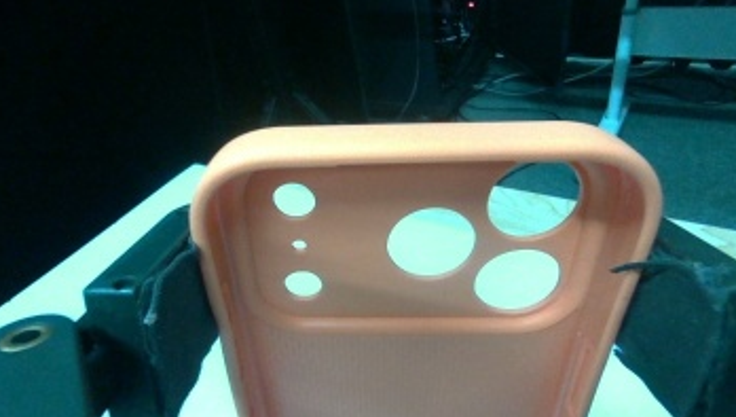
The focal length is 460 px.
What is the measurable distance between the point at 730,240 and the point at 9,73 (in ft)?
3.964

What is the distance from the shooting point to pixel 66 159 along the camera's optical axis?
106.0 centimetres

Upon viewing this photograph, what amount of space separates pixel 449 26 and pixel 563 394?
6.037 feet

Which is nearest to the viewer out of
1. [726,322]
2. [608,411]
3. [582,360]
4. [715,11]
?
[726,322]

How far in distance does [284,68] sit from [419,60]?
17.66 inches

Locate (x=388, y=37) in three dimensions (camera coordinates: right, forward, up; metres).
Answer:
(0.064, 1.463, 0.549)

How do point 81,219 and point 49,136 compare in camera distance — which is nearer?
point 49,136

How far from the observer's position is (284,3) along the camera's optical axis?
4.578ft

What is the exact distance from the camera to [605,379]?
0.958ft

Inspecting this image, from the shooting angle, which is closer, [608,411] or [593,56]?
[608,411]

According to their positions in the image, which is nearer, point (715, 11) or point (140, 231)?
point (140, 231)

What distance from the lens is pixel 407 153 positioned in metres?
0.068

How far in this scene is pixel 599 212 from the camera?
0.265 ft

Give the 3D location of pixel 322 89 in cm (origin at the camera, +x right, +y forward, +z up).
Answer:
(-15.3, 153.4, 39.8)

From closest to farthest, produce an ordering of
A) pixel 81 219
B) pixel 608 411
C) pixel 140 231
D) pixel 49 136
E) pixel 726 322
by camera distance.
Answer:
pixel 726 322 → pixel 608 411 → pixel 140 231 → pixel 49 136 → pixel 81 219

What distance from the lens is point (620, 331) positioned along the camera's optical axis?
0.283ft

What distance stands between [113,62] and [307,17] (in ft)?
1.863

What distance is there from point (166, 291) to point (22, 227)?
118.9 cm

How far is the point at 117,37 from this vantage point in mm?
1108

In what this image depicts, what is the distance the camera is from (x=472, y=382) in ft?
0.323

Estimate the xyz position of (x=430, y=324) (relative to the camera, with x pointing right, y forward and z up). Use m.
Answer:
(0.012, 0.093, -0.023)

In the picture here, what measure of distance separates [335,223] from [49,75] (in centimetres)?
118.2

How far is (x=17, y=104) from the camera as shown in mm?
947
